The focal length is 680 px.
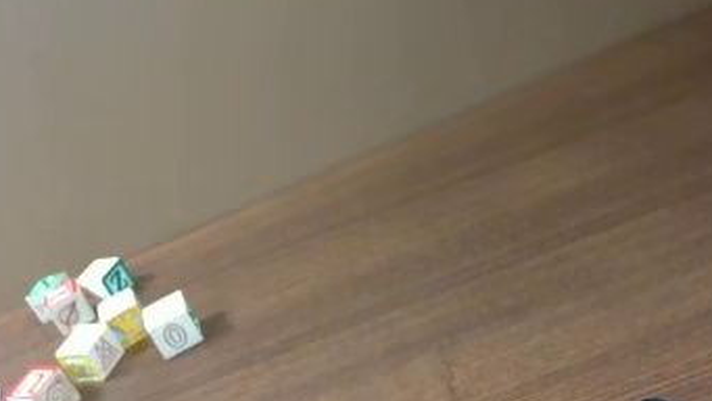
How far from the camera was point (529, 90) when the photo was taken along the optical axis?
61.7cm

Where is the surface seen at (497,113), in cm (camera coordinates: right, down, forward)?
(12.3, -7.6, 60.2)

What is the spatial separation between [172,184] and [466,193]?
276mm

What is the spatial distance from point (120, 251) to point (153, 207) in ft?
0.187

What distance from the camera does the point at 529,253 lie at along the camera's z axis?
16.49 inches

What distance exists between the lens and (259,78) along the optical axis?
23.34 inches

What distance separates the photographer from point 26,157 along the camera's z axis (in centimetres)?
58.3

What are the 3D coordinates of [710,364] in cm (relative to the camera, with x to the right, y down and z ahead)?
(15.4, 7.1, 30.8)

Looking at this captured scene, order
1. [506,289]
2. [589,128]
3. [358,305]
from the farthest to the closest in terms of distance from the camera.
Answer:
[589,128] → [358,305] → [506,289]

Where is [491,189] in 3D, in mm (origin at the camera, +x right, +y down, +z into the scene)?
(97, -9, 499)

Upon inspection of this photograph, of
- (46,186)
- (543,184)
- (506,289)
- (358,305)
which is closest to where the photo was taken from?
(506,289)

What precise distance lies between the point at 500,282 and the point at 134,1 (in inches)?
14.61

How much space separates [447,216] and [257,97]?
215mm

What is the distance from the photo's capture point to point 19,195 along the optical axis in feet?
1.957

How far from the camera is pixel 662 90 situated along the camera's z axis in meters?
0.527

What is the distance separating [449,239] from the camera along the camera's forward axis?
0.463m

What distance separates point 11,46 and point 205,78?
164 millimetres

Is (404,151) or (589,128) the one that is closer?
(589,128)

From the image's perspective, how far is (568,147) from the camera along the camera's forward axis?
20.04 inches

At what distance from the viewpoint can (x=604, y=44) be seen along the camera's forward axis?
0.636m

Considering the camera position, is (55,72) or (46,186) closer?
(55,72)

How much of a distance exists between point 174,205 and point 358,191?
0.591 ft

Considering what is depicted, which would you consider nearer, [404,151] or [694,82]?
[694,82]
